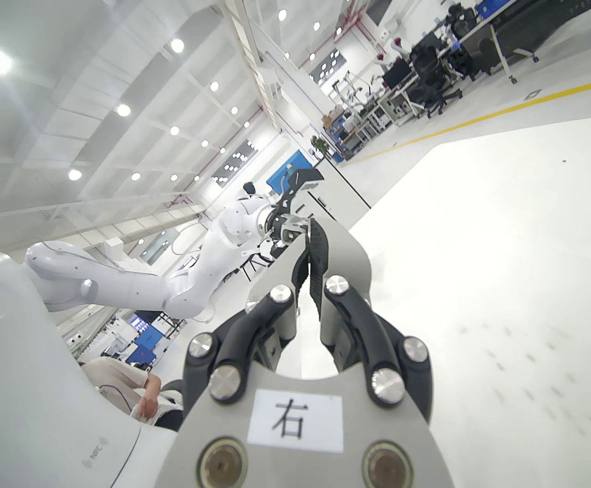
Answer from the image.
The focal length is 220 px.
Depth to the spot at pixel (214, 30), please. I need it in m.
3.17
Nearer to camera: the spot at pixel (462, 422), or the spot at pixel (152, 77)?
spot at pixel (462, 422)
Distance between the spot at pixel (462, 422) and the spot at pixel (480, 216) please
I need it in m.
0.27
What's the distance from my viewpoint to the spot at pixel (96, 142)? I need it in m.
3.17
